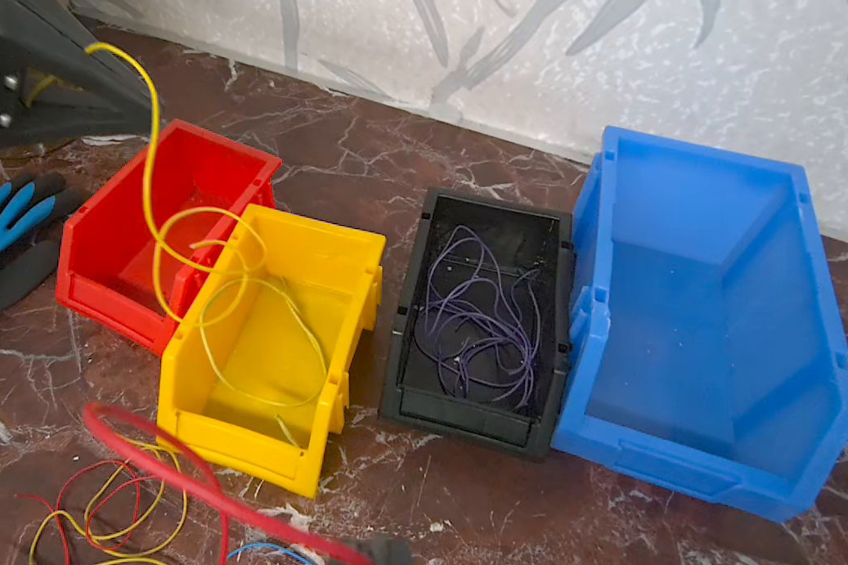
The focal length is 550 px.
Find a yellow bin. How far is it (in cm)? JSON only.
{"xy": [255, 334], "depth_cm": 47.4}
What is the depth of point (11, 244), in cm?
52.7
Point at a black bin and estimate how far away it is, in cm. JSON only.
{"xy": [522, 235], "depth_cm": 47.6}
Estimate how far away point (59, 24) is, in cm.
24.0
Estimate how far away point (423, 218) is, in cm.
45.5
